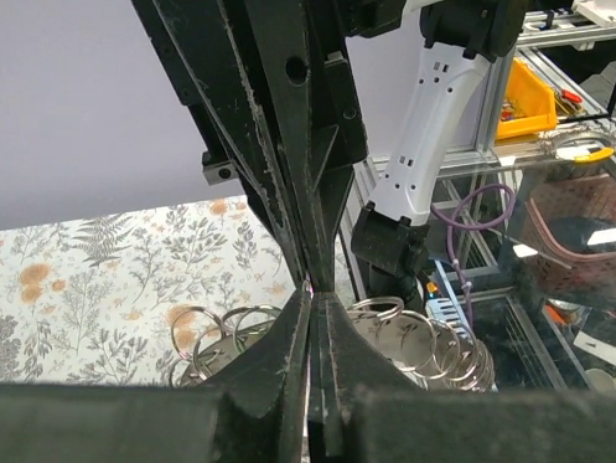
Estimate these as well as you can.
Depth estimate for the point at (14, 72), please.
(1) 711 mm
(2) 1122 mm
1
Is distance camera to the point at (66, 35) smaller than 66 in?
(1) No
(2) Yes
2
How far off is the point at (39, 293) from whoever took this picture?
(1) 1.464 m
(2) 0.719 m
2
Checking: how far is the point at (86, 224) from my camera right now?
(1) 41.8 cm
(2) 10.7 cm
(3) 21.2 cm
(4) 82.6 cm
4
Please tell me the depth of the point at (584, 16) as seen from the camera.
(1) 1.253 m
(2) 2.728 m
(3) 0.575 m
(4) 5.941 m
1
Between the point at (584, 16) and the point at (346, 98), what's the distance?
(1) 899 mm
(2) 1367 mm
2
